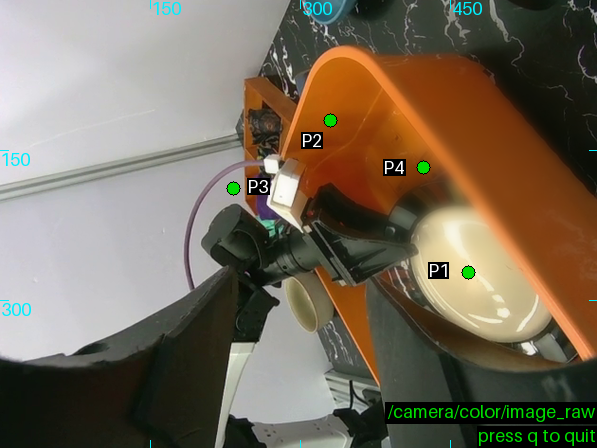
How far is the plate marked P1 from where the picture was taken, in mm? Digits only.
406
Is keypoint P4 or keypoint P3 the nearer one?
keypoint P4
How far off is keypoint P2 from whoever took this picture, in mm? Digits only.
453
